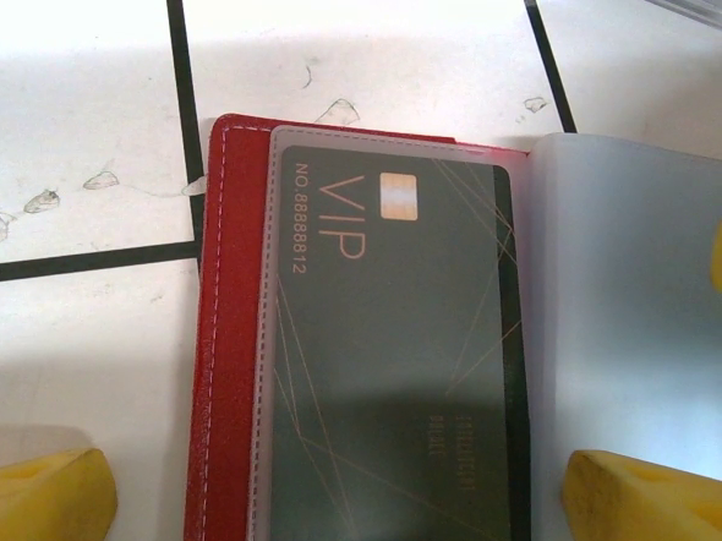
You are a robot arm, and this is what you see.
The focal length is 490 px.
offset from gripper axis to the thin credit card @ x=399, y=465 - 0.013 metres right; 0.001 metres up.
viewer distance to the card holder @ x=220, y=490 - 0.090 metres.
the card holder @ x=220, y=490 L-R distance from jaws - 0.021 metres left.
